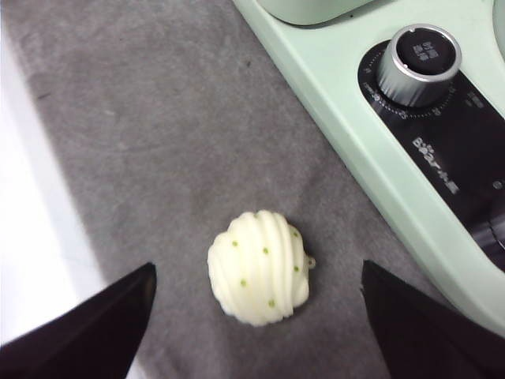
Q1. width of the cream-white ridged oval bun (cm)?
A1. 4.9 centimeters

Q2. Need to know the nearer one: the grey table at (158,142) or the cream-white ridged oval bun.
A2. the cream-white ridged oval bun

